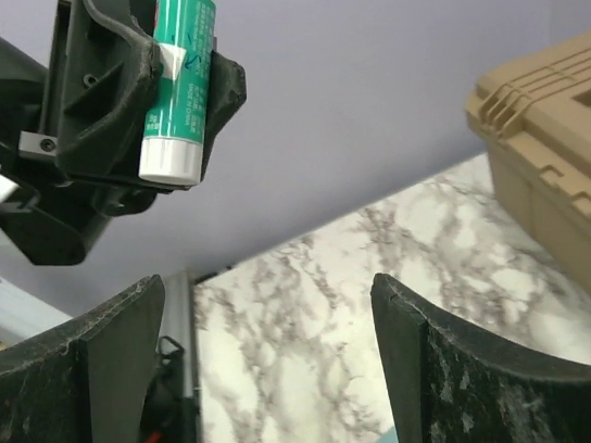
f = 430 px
**Question:** What's the distance from the claw tips to the white cap @ (168, 161)?
**Answer:** From the end effector fingertips to the white cap @ (168, 161) it is 53 mm.

**Question:** how far from the glue stick are the gripper tips right now
**Answer:** Distance from the fingertips to the glue stick: 94 mm.

